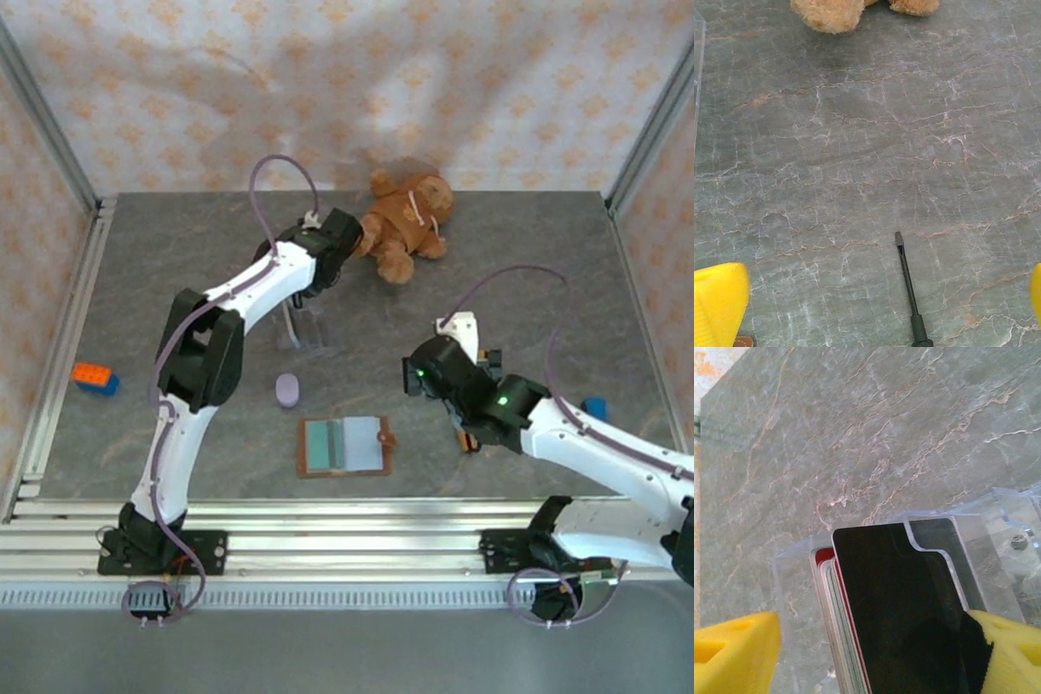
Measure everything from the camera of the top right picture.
Input: how much up/down does the arm need to go, in the gripper's frame, to face the screwdriver near (906,278) straight on
Report lengths in cm. No need to be exact.
Output: 11 centimeters down
Input: How far does the hand have to reach forward to get level with the screwdriver near (906,278) in cm? No need to be exact.
Output: 10 centimeters
Input: Should the TCP slide left or right to align with the screwdriver near (906,278)?
Output: right
